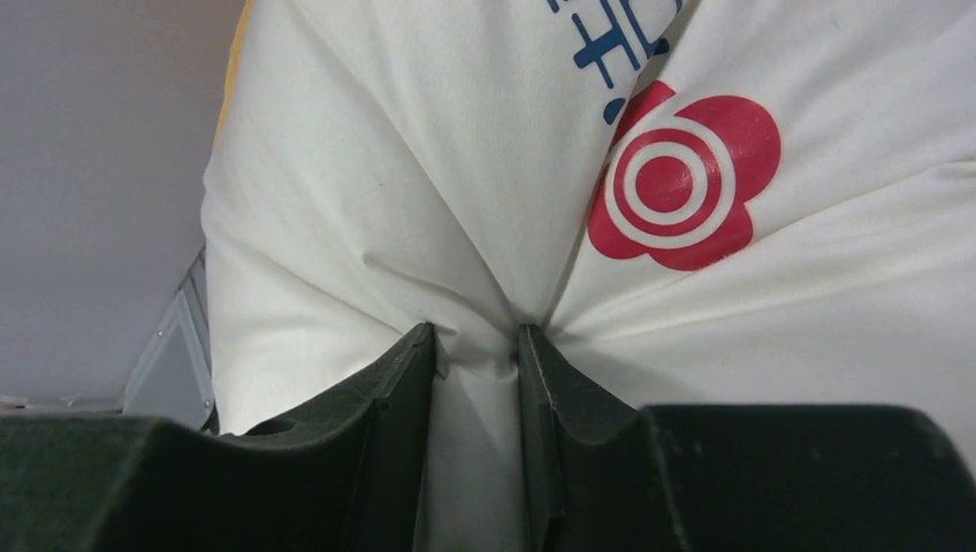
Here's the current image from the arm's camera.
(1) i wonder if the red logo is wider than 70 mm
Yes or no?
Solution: no
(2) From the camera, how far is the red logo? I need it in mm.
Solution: 134 mm from the camera.
